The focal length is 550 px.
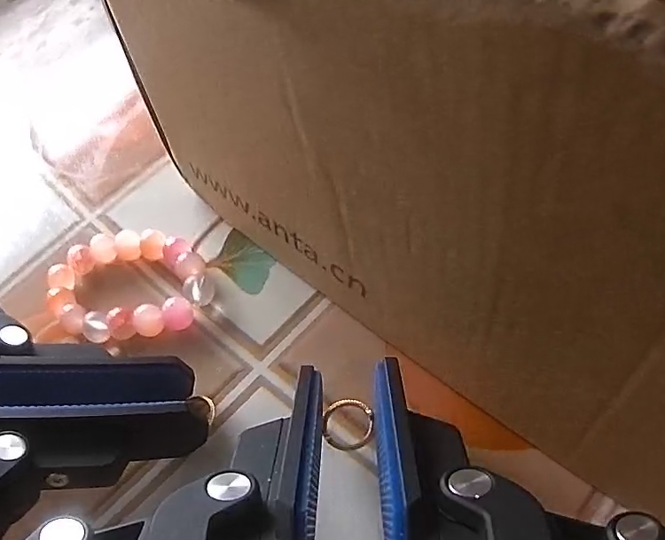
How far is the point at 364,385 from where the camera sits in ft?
0.49

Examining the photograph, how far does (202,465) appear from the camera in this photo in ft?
0.46

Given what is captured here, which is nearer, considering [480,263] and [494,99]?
[494,99]

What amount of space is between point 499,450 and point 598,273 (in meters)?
0.07

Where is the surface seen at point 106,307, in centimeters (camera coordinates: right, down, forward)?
(-7.8, 1.3, 17.6)

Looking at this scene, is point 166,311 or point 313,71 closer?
point 313,71

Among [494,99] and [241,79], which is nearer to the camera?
[494,99]

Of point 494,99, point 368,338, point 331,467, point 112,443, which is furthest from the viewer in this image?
point 368,338

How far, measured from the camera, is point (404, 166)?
9.0cm

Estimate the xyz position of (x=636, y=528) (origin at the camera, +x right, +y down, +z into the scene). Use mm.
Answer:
(45, 40, 66)

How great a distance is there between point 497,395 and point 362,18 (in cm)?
9.3

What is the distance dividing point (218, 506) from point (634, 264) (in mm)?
69

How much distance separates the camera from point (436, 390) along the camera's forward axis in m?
0.14

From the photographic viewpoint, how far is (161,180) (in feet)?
0.69

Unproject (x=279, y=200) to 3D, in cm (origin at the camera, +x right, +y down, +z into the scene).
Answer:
(-1.4, -1.8, 13.8)

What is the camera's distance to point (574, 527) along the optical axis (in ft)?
0.24

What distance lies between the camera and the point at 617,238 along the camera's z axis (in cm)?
6.6

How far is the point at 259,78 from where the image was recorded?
0.10 meters

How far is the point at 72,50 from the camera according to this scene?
54.41 inches

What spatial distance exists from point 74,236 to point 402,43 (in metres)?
0.17

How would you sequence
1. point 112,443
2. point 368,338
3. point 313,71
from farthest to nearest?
point 368,338 → point 112,443 → point 313,71

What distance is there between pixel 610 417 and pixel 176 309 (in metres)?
0.12

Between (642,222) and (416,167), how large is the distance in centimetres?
3.9
